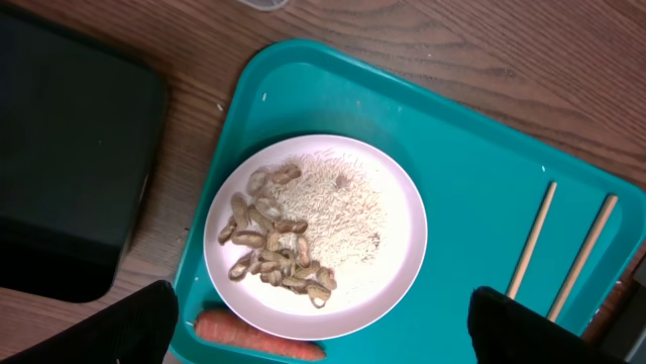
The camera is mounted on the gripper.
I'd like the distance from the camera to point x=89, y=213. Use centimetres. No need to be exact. 26 centimetres
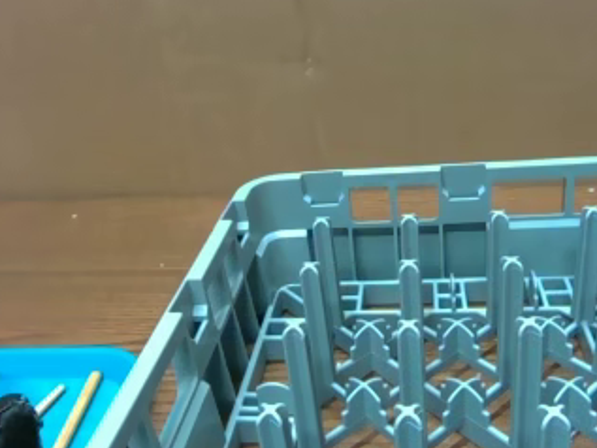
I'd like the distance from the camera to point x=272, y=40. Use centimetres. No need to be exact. 59 centimetres
